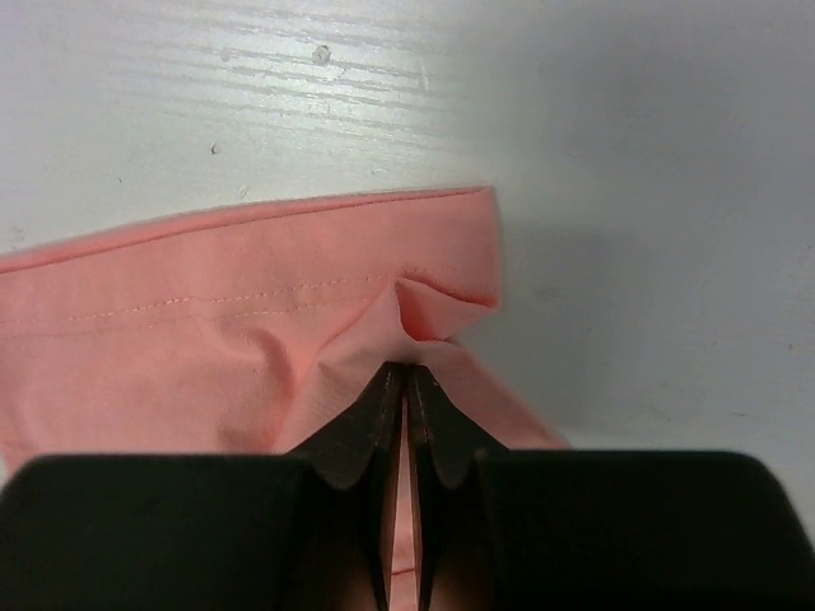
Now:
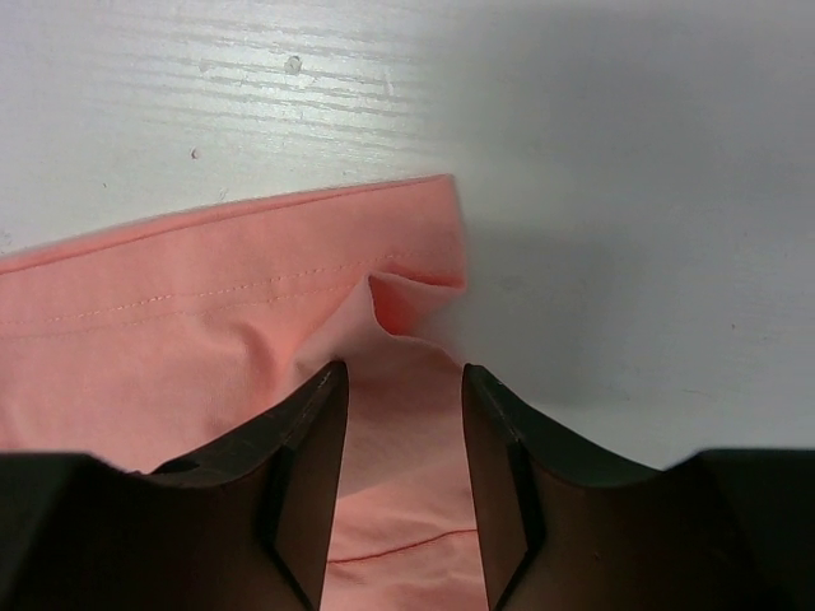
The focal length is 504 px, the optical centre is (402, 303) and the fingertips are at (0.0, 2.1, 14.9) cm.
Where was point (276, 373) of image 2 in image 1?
[295, 383]
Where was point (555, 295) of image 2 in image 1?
[593, 311]
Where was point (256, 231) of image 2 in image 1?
[280, 235]
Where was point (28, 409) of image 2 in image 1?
[40, 409]
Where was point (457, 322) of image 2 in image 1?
[488, 341]
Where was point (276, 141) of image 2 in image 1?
[301, 137]
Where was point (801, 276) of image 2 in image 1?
out of view
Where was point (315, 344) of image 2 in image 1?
[337, 353]
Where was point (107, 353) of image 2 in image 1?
[121, 355]
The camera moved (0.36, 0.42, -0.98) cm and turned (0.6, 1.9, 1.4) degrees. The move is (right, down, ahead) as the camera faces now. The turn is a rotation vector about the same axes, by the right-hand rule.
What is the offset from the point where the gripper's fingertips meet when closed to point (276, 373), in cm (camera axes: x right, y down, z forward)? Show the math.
Match in image 1: (295, 383)
Lens distortion: small
Without the rotation = (295, 383) rotated by (-0.6, -1.9, -1.4) degrees = (279, 392)
Parallax in y = 392 − 373 = 19 px
Pixels from centre = 392 − 303 = 89 px
Depth = (focal length × move down − pixels from centre × move ahead) ÷ parallax = (504 × 0.42 − 89 × (-0.98)) ÷ 19 = (211.68 − (-87.22)) ÷ 19 = 298.9 ÷ 19 = 15.7 cm
Right of the camera = (x − centre x) × depth ÷ focal length = (276 − 402) × 15.7 ÷ 504 = -3.9 cm
Down from the camera = (y − centre y) × depth ÷ focal length = (373 − 303) × 15.7 ÷ 504 = 2.2 cm
Offset = (right, down, depth) − fingertips = (-3.9, 2.2, 15.7) − (0.0, 2.1, 14.9) = (-3.9, 0.1, 0.8) cm
Would the fingertips close on that exact spot? maybe
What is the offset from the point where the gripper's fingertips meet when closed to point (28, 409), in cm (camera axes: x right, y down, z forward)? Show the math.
Match in image 1: (40, 409)
Lens distortion: small
Without the rotation = (40, 409) rotated by (-0.6, -1.9, -1.4) degrees = (16, 427)
Parallax in y = 427 − 409 = 18 px
Pixels from centre = 427 − 303 = 124 px
Depth = (focal length × move down − pixels from centre × move ahead) ÷ parallax = (504 × 0.42 − 124 × (-0.98)) ÷ 18 = (211.68 − (-121.52)) ÷ 18 = 333.2 ÷ 18 = 18.5 cm
Right of the camera ≈ -14.0 cm
Down from the camera ≈ 4.0 cm
Offset = (right, down, depth) − fingertips = (-14.0, 4.0, 18.5) − (0.0, 2.1, 14.9) = (-14.0, 1.9, 3.6) cm
Would the fingertips close on that exact spot? no
